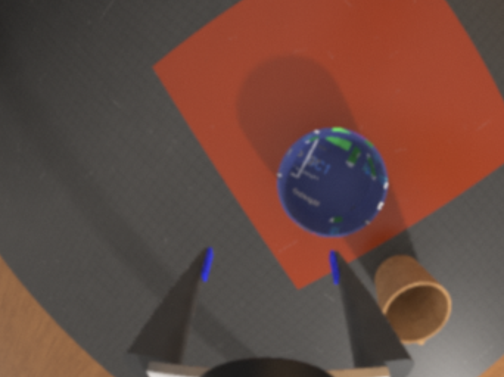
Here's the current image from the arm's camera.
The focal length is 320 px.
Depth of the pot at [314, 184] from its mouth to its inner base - 43 mm
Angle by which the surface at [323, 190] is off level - 0°
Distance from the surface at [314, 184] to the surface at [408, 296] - 193 mm
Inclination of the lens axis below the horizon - 75°
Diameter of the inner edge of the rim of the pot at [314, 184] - 108 mm
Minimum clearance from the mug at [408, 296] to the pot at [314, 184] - 67 mm
